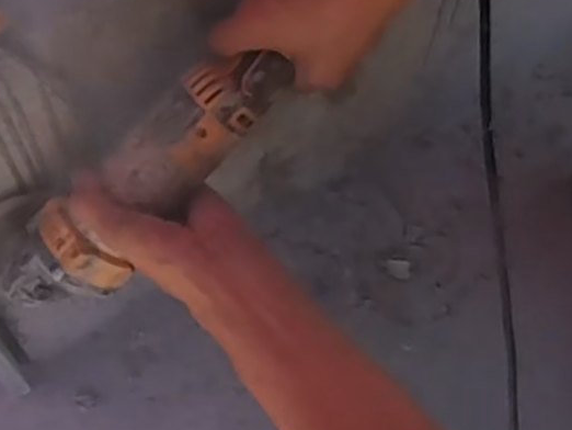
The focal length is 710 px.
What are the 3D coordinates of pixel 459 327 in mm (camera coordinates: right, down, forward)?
(179, 118, 752)

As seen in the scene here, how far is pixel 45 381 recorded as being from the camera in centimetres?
70.7

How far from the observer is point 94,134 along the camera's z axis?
55.9 cm

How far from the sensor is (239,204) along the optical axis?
2.543 feet

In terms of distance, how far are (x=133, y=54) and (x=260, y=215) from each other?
30.9cm

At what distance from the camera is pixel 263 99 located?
19.51 inches

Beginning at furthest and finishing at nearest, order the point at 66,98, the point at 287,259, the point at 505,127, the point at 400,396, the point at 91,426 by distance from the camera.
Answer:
the point at 505,127
the point at 287,259
the point at 91,426
the point at 66,98
the point at 400,396

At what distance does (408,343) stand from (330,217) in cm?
17.2

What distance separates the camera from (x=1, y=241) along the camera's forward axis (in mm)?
569

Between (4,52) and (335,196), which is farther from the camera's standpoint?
(335,196)

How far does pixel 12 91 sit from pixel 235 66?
15.7cm

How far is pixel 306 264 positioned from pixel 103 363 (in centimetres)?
24.1

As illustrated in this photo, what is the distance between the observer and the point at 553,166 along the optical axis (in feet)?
2.894

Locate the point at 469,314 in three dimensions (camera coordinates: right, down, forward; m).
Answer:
(0.191, 0.105, 0.761)

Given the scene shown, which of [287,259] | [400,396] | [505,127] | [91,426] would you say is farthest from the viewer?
[505,127]

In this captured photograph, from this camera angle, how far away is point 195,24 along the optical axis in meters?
0.532

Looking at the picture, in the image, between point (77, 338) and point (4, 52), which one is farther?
point (77, 338)

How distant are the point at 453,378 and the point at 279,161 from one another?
283 millimetres

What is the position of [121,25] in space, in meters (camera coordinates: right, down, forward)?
(-0.117, -0.133, 0.506)

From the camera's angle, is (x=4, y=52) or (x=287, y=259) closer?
(x=4, y=52)

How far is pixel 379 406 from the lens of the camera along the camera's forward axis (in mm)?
400

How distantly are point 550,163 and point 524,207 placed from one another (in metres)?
0.084

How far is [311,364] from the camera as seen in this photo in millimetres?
416
